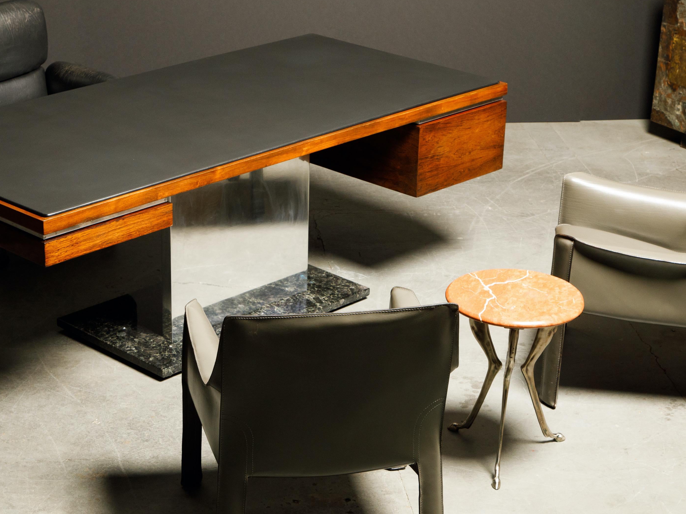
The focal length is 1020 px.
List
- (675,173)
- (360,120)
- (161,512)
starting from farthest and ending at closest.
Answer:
1. (675,173)
2. (360,120)
3. (161,512)

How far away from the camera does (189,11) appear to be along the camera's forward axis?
223 inches

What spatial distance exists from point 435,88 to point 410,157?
1.08 feet

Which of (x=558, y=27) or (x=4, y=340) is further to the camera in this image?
(x=558, y=27)

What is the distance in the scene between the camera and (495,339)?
12.2 ft

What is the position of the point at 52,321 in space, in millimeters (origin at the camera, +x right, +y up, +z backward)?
(-1069, -237, -3719)

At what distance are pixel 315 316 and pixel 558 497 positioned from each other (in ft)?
3.45

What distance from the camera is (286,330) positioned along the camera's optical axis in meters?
2.22

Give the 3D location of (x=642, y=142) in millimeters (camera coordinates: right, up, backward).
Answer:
(1675, 642, -5847)

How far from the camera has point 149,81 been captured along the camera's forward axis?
12.8 feet

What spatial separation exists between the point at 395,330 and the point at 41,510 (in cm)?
113

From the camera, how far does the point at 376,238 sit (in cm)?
451

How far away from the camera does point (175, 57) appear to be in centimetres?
575

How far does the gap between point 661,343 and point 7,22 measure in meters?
3.00

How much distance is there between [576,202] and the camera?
363cm

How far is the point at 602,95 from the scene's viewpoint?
20.1ft

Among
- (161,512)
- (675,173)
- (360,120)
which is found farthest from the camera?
(675,173)

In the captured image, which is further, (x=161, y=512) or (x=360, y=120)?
(x=360, y=120)

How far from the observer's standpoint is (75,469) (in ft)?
9.43

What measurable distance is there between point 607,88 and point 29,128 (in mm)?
3835

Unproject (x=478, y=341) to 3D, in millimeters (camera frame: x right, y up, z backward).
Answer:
(380, -238, -2917)

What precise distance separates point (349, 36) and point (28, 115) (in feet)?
9.02

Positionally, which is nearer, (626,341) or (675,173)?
(626,341)
